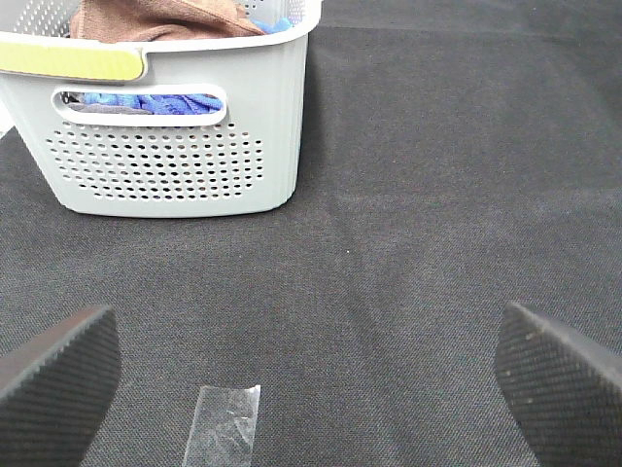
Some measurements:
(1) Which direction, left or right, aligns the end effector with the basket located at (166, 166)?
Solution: left
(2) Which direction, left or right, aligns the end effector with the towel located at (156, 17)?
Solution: left
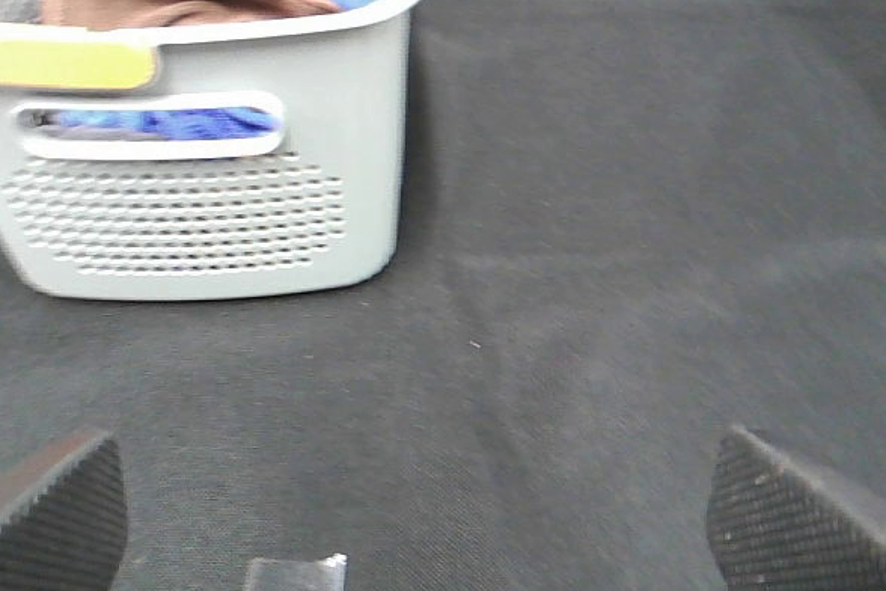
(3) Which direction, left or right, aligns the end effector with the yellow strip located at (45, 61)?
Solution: left
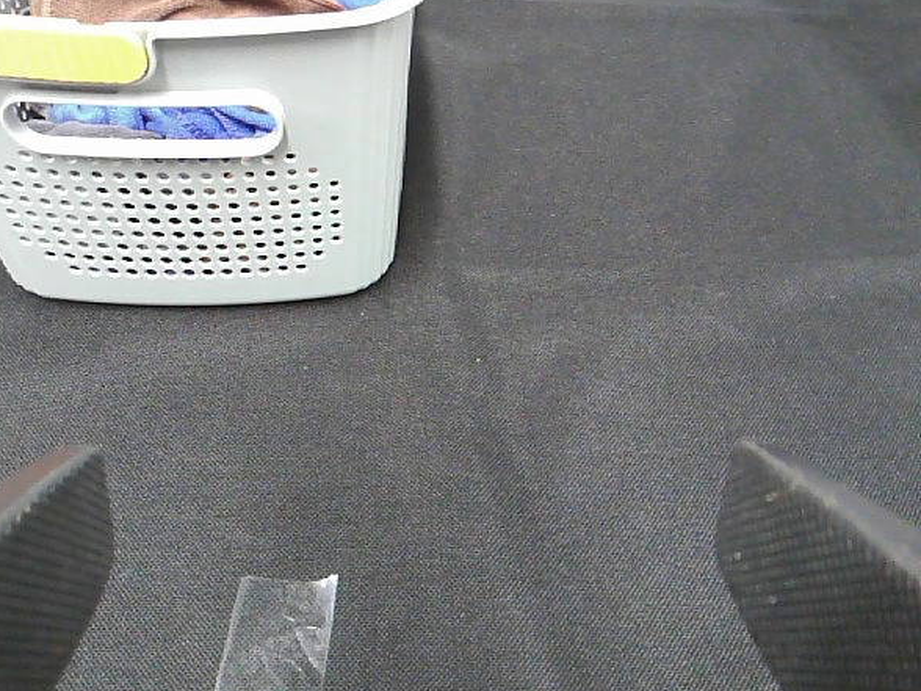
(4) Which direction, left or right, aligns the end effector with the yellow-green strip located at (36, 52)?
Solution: left
